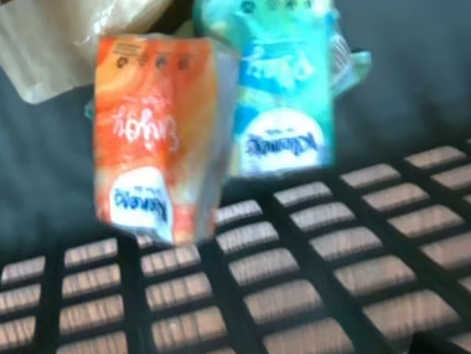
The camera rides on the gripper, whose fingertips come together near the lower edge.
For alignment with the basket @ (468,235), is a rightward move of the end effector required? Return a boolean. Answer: True
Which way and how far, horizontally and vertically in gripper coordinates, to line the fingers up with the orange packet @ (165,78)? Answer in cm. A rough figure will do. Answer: 1 centimeter left, then 3 centimeters up.
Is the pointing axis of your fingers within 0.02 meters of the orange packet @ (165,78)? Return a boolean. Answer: False
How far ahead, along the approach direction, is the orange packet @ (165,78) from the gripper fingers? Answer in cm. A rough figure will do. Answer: 9 centimeters.
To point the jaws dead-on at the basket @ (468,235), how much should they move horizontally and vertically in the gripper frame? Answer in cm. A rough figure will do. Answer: You'd move 11 centimeters right and 3 centimeters down.
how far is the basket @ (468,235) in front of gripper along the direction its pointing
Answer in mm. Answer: 88 millimeters.
